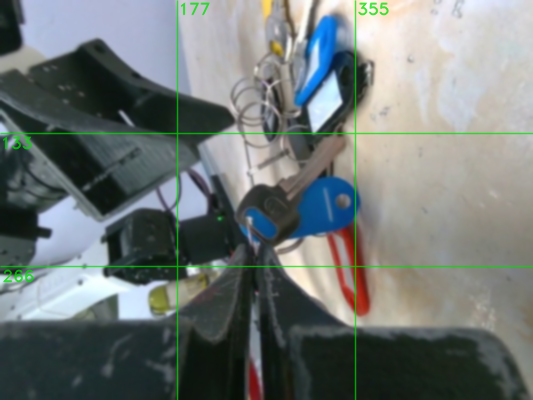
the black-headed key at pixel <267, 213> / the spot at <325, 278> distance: 8.3 cm
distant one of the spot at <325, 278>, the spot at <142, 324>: The spot at <325, 278>
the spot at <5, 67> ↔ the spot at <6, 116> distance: 4.3 cm
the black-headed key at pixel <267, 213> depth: 14.2 cm
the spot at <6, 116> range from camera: 20.0 cm
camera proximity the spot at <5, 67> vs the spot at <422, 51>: The spot at <422, 51>
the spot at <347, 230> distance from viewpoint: 16.2 cm
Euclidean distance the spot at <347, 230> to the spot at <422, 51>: 8.6 cm
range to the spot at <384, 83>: 11.2 cm
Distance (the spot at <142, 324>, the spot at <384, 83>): 10.4 cm
